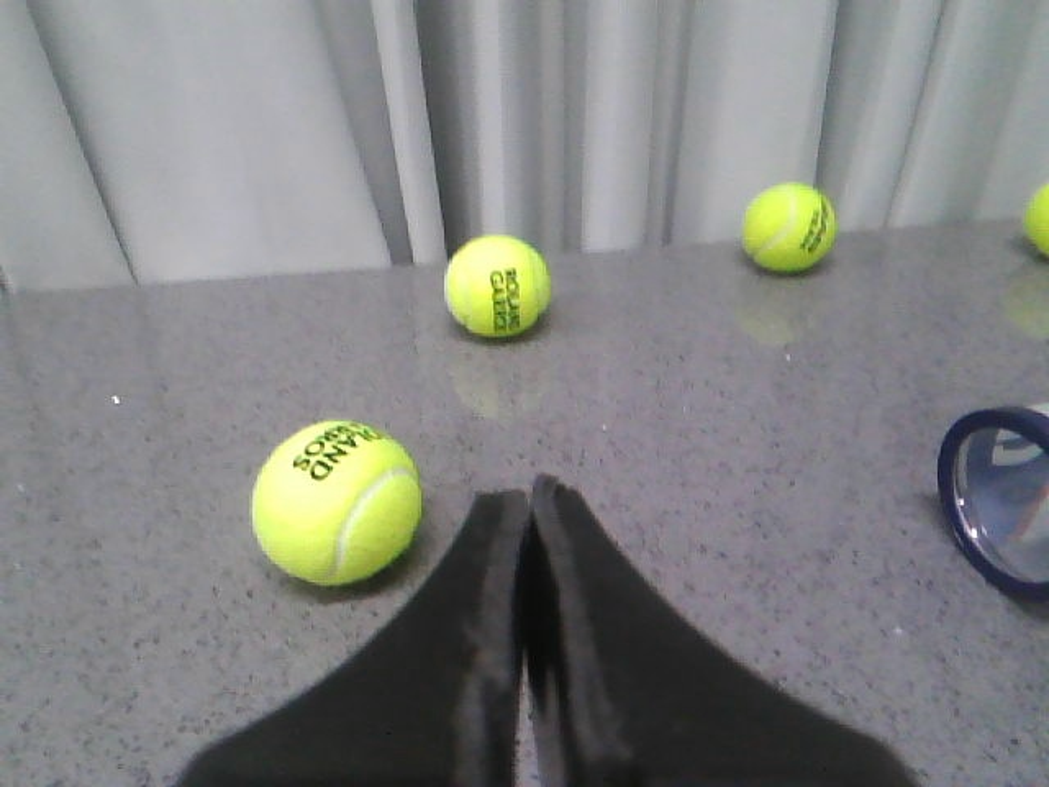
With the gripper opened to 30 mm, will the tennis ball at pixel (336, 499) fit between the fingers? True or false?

false

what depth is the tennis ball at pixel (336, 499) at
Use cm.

Depth: 31.5 cm.

